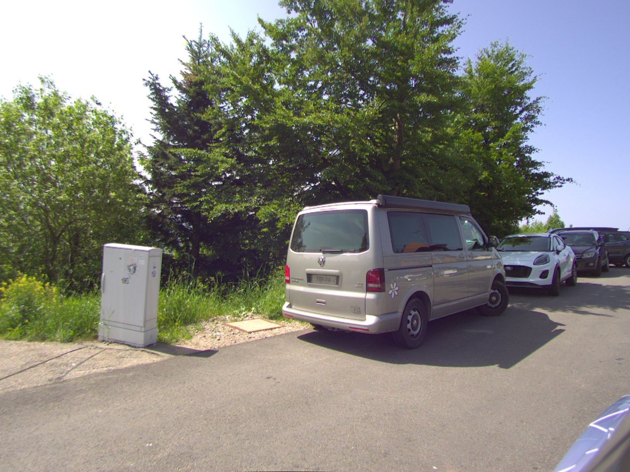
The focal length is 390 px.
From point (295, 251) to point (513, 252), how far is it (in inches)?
278

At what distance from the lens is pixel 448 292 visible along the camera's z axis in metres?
5.98

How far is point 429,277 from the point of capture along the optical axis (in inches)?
219

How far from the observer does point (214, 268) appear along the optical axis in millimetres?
13140

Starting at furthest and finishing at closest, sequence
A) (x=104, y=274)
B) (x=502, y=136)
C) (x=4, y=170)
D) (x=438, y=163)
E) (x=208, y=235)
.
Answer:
(x=502, y=136) → (x=208, y=235) → (x=438, y=163) → (x=4, y=170) → (x=104, y=274)

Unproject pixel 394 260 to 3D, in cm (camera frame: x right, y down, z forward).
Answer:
(99, 29, 499)

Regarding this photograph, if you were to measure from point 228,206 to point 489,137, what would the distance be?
46.9 ft

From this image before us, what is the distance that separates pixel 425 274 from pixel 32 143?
8.61 meters

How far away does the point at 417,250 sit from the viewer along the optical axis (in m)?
5.41

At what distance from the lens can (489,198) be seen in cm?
1561

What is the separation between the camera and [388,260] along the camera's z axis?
4.96m

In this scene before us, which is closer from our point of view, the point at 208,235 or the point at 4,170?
the point at 4,170

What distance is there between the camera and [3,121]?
803cm

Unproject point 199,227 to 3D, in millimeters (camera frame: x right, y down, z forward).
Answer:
(-4010, -294, 13319)

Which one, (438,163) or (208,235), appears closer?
(438,163)

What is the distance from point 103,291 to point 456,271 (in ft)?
17.1

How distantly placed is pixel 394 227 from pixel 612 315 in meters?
5.05

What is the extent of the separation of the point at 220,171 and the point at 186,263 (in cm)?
385

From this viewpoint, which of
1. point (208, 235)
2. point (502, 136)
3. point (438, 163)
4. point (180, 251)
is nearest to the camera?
point (438, 163)

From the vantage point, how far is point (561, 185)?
1852 centimetres

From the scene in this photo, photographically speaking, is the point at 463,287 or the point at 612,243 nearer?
the point at 463,287

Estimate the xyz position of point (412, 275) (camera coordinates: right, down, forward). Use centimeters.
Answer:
(126, 49, 524)

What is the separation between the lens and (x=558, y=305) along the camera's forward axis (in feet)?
27.6
